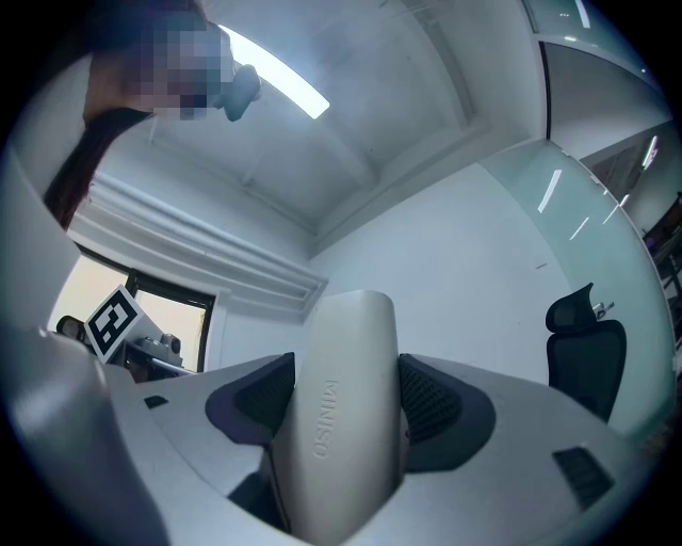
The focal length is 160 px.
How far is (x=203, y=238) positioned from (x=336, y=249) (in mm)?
1559

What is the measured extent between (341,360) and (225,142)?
2919 millimetres

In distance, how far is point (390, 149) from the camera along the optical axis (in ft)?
6.852

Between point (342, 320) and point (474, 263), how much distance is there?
1.371 m

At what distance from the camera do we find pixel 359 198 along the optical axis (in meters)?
2.500

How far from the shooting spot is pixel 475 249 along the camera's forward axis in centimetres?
104.9

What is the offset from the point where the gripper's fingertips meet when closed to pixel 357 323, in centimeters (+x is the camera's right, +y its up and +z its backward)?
(1.6, 2.2, 0.9)

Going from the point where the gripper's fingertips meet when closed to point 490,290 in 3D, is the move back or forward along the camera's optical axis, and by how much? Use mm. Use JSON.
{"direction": "forward", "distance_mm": 794}

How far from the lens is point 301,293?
2365 mm

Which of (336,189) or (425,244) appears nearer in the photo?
(425,244)

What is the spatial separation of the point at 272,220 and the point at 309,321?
1658 millimetres

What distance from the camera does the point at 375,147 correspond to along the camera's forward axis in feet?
6.734

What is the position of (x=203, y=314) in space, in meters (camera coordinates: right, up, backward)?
(-1.612, -0.457, -1.500)

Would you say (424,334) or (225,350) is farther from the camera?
(225,350)

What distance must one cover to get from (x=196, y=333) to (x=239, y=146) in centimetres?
247.2

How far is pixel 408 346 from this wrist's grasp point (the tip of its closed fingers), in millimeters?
1295

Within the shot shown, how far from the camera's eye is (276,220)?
2.451 m

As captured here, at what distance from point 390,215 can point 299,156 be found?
157.9 cm

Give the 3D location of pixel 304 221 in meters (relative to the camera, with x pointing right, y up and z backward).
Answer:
(-0.719, 0.998, -2.903)

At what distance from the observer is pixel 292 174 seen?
2.205 meters

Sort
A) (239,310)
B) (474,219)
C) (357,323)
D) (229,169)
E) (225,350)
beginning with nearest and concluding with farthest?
(357,323) < (474,219) < (225,350) < (239,310) < (229,169)

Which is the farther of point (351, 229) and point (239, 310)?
point (351, 229)

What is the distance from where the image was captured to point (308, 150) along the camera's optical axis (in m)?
1.945

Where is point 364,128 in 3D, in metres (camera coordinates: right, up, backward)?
(0.313, 2.047, -1.800)

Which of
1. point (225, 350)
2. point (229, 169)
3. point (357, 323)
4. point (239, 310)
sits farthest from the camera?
point (229, 169)

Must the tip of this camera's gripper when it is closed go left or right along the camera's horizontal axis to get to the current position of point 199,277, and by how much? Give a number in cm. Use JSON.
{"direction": "left", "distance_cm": 150.2}

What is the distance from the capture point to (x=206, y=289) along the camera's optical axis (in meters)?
1.453
